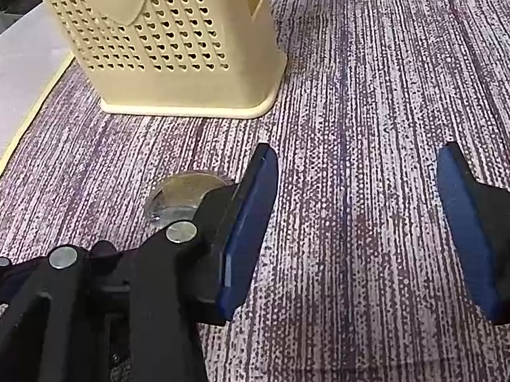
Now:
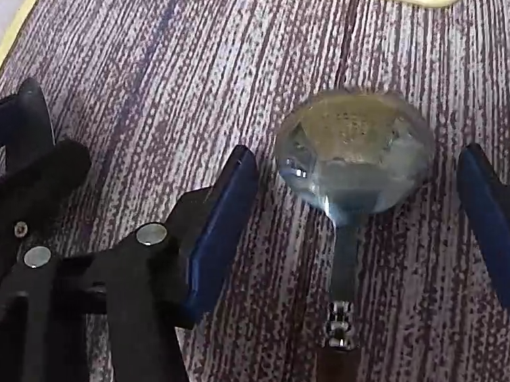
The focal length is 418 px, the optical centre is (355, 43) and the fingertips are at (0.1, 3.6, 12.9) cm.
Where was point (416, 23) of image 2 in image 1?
[239, 129]
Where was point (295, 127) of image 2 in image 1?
[154, 192]
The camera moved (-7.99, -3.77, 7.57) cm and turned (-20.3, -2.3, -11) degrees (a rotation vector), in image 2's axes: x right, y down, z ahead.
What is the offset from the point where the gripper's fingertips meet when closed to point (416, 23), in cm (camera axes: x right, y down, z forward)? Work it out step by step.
Match in image 1: (239, 129)
Lens distortion: small
Corrected for the turn = (239, 129) rotated by (20.3, 2.3, 11) degrees = (257, -42)
Shift in x = 257 - 416 = -159 px
Pixels from centre = 257 - 355 = -98 px
Depth = (focal length * move right - pixels from centre * move ahead) / shift = (418 * (-7.99) - (-98) * 7.57) / (-159) = (-3339.82 - (-741.86)) / (-159) = -2597.96 / (-159) = 16.3 cm
Right of the camera = (x - centre x) * depth / focal length = (416 - 355) * 16.3 / 418 = 2.4 cm
Down from the camera = (y - centre y) * depth / focal length = (23 - 43) * 16.3 / 418 = -0.8 cm
Offset = (right, down, depth) - fingertips = (2.4, -0.8, 16.3) - (0.1, 3.6, 12.9) = (2.3, -4.4, 3.4) cm
Between the fingers? no
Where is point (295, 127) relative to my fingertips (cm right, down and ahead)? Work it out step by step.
Match in image 1: (154, 192)
Lens distortion: too large to triangulate
Depth ≈ 11.9 cm
Right of the camera = (x - centre x) * depth / focal length = (295 - 355) * 11.9 / 418 = -1.7 cm
Down from the camera = (y - centre y) * depth / focal length = (127 - 43) * 11.9 / 418 = 2.4 cm
Offset = (right, down, depth) - fingertips = (-1.7, 2.4, 11.9) - (0.1, 3.6, 12.9) = (-1.8, -1.2, -1.0) cm
Between the fingers? maybe
